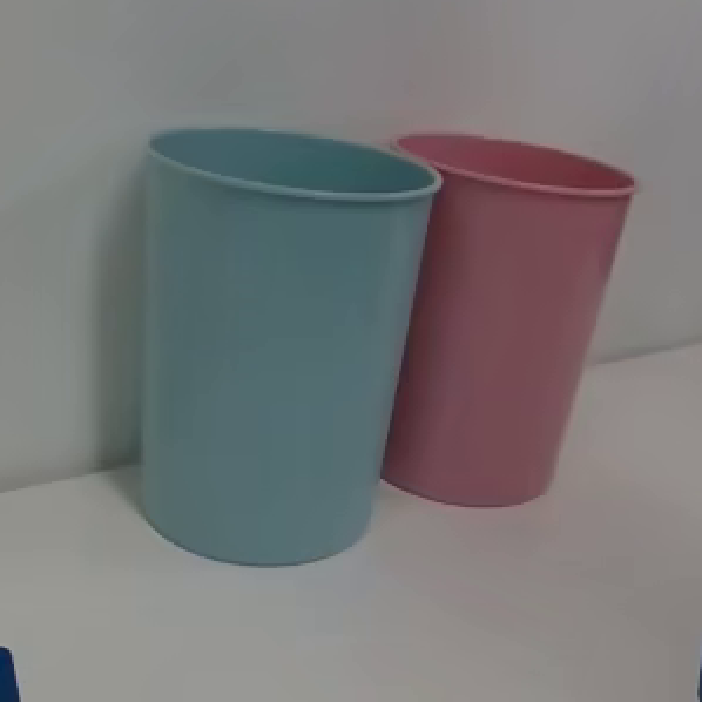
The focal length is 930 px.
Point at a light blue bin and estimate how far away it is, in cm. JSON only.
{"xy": [278, 311], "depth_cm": 46.8}
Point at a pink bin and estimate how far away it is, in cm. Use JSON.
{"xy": [513, 278], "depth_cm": 55.9}
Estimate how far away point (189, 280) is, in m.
0.475
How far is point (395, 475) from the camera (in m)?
0.639
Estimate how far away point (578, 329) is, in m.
0.595
